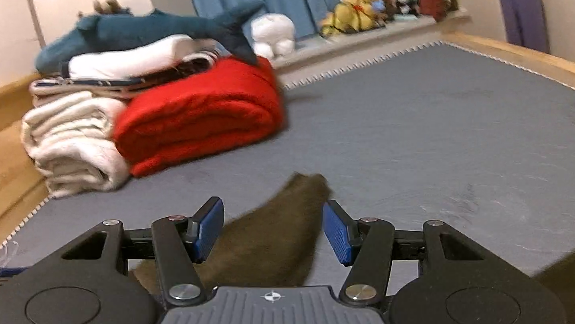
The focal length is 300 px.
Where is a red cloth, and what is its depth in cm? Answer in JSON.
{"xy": [221, 109], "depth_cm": 88.2}
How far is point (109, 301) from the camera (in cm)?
4.9
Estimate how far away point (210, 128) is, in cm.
93.7
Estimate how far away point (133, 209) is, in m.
0.80
